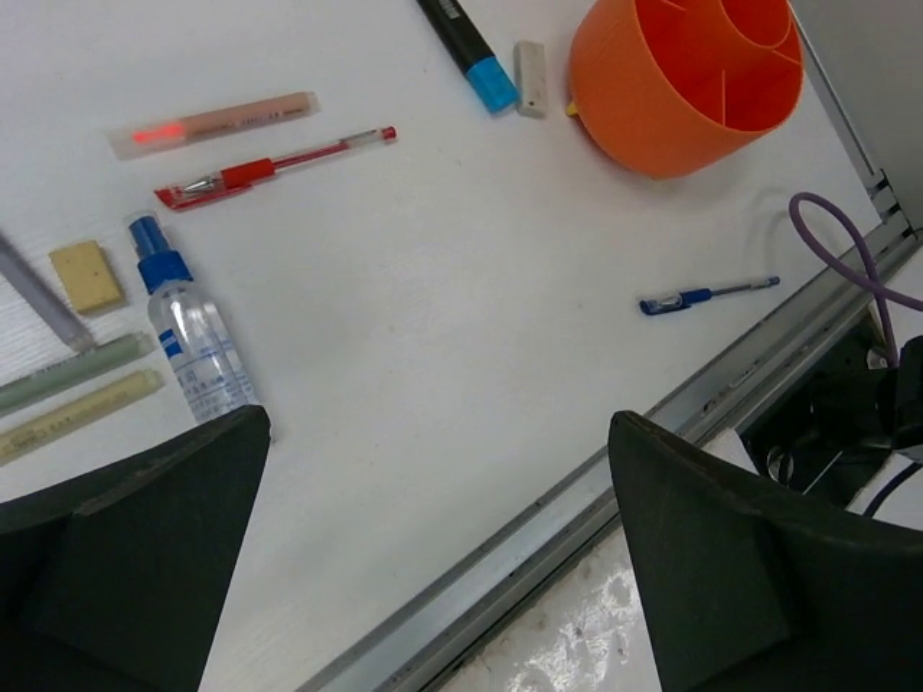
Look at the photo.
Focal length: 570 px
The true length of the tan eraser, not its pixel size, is 0.034 m.
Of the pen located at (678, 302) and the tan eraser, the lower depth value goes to the tan eraser.
